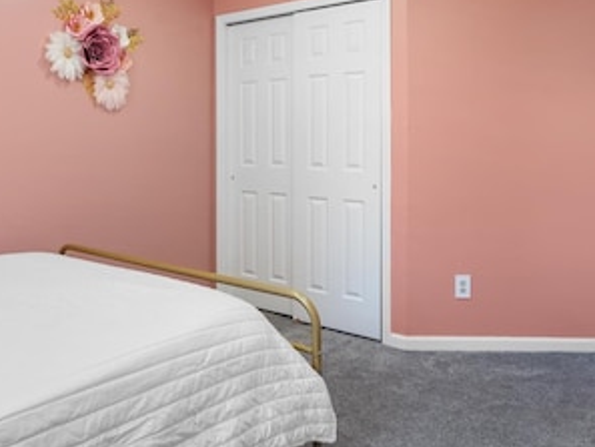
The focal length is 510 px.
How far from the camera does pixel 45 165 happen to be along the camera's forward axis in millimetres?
2402

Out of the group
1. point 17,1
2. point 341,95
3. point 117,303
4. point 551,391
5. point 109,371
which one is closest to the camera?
point 109,371

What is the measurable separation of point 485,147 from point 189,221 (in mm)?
1834

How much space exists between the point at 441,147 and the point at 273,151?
1.07 m

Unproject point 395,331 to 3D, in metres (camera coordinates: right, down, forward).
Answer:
(0.52, 0.57, 3.04)

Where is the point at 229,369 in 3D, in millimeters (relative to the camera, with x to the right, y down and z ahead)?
(-188, 368, 1396)

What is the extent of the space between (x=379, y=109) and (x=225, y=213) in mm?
1304

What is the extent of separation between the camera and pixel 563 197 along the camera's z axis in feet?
9.48

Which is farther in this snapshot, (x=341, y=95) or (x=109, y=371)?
(x=341, y=95)

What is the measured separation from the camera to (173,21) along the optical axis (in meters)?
3.03

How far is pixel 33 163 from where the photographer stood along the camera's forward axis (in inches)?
92.3

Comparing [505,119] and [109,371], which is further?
[505,119]

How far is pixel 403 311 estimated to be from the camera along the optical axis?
3004 mm

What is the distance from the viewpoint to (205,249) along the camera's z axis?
3.50 meters

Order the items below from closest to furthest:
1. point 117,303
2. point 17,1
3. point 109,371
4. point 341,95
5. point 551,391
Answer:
point 109,371, point 117,303, point 17,1, point 551,391, point 341,95

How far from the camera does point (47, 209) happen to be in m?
2.44

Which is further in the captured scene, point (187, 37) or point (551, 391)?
point (187, 37)

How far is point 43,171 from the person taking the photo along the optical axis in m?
2.40

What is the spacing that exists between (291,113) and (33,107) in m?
1.56

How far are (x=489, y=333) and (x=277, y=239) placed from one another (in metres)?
1.33

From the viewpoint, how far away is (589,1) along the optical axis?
2.72m

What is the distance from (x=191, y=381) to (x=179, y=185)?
6.89ft

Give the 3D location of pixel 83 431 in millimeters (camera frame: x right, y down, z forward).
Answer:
(-440, 412, 1069)
